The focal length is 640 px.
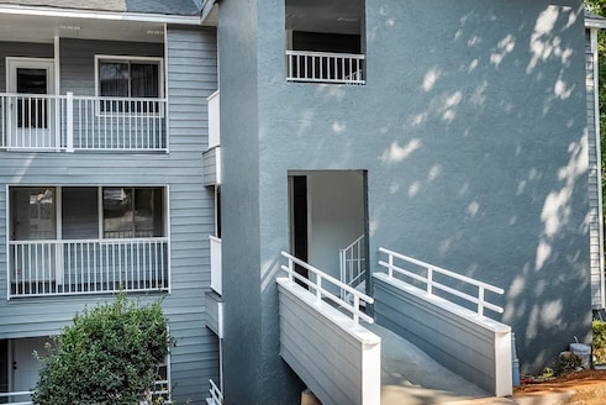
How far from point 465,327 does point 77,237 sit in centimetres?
888

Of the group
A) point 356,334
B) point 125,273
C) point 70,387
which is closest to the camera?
point 356,334

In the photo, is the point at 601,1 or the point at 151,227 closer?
the point at 151,227

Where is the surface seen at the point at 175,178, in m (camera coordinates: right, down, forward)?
(-2.35, -0.45, 12.02)

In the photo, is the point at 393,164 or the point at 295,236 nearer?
the point at 393,164

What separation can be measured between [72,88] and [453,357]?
9.36 meters

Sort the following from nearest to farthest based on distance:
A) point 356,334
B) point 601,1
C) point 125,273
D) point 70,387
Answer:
point 356,334 → point 70,387 → point 125,273 → point 601,1

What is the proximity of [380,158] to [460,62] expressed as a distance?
2.02m

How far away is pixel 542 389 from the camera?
685cm

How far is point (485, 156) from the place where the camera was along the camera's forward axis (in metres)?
9.81

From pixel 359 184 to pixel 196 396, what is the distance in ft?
16.4

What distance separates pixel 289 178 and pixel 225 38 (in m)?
2.96

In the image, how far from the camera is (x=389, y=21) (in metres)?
9.40

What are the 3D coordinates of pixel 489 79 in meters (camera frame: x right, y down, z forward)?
(2.90, -1.91, 9.87)

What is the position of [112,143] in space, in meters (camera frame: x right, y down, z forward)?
(-3.69, -1.14, 12.64)

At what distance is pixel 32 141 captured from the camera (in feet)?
42.4

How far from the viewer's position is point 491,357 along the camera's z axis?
6.54 metres

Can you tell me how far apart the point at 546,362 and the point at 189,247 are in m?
6.49

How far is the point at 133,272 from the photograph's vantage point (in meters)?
12.7

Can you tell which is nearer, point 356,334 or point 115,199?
point 356,334

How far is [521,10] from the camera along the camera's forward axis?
32.9ft

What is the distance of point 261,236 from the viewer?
352 inches

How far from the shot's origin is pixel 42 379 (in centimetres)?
915
